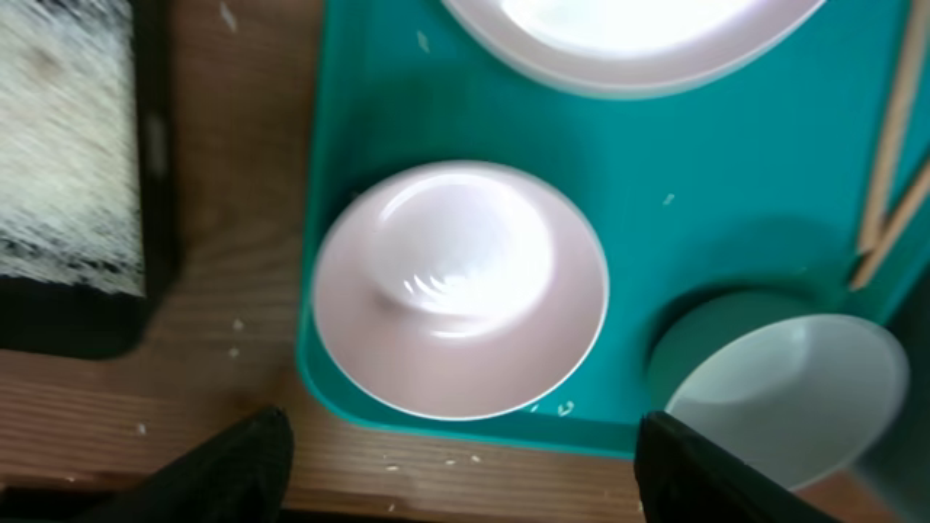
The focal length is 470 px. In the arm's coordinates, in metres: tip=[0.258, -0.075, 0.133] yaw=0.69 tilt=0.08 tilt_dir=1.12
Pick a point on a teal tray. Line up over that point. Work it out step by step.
Teal tray: pixel (750, 146)
Spot straight below the gripper: (444, 220)
Gap right in the image ≈ 0.145 m
Gap up in the image ≈ 0.031 m
Image right, in the arm's axes = (cos(yaw), sin(yaw)) = (cos(0.69), sin(0.69)) = (0.771, 0.637)
Image up, in the arm's axes = (-sin(yaw), cos(yaw)) = (-0.637, 0.771)
Move = gap right · image right + gap up · image up = 0.145 · (0.771, 0.637) + 0.031 · (-0.637, 0.771) = (0.092, 0.116) m
Goal = tip + move = (0.258, -0.075) + (0.092, 0.116) = (0.350, 0.041) m
Length of the move = √(0.092² + 0.116²) = 0.148 m
Lined up before moving (within 0.02 m)? 0.148 ≥ 0.02, so no
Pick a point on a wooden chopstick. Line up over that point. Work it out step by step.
Wooden chopstick: pixel (882, 160)
Spot straight below the gripper: (444, 220)
Gap right in the image ≈ 0.209 m
Gap up in the image ≈ 0.026 m
Image right, in the arm's axes = (cos(yaw), sin(yaw)) = (cos(0.69), sin(0.69)) = (0.771, 0.637)
Image up, in the arm's axes = (-sin(yaw), cos(yaw)) = (-0.637, 0.771)
Move = gap right · image right + gap up · image up = 0.209 · (0.771, 0.637) + 0.026 · (-0.637, 0.771) = (0.145, 0.153) m
Goal = tip + move = (0.258, -0.075) + (0.145, 0.153) = (0.403, 0.078) m
Length of the move = √(0.145² + 0.153²) = 0.211 m
Lined up before moving (within 0.02 m)? 0.211 ≥ 0.02, so no
